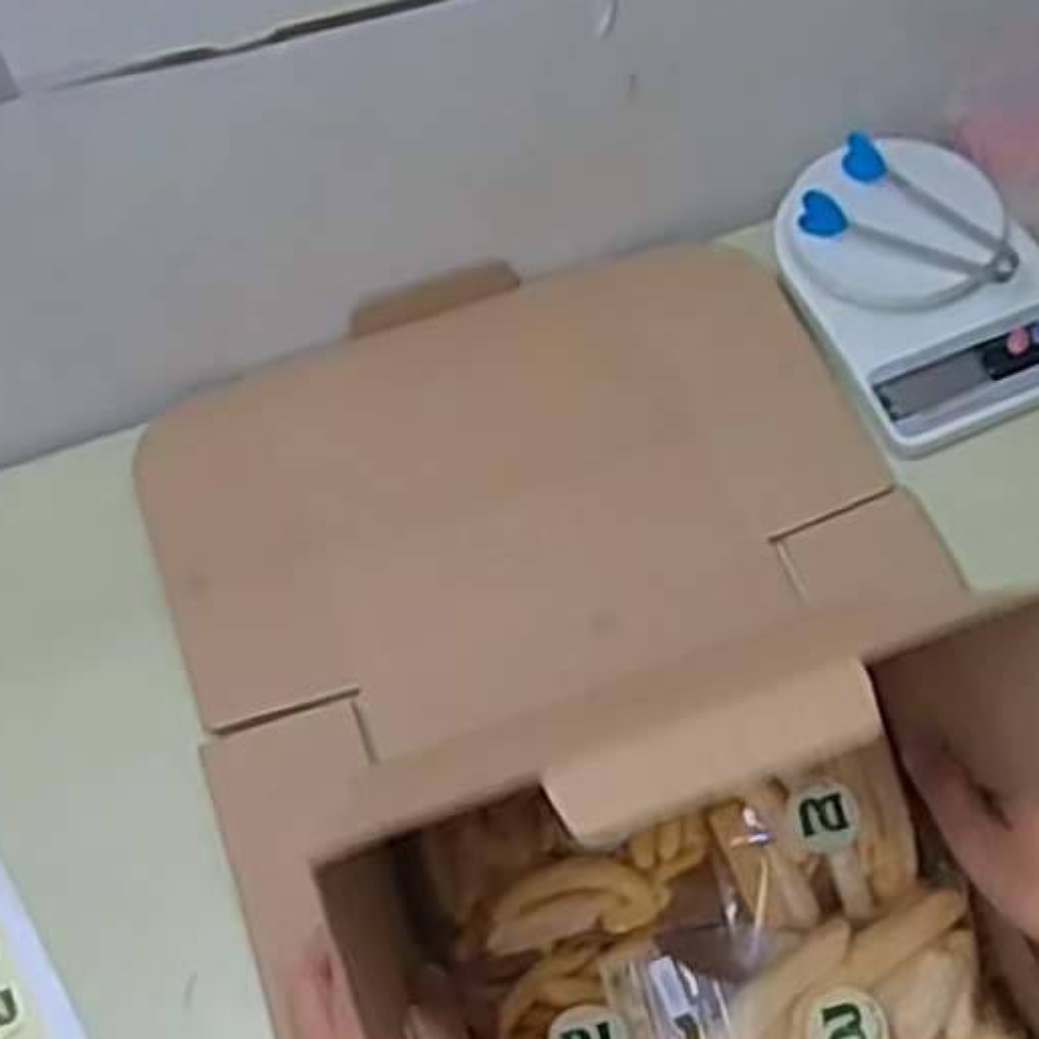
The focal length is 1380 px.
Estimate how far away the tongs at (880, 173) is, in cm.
71.0
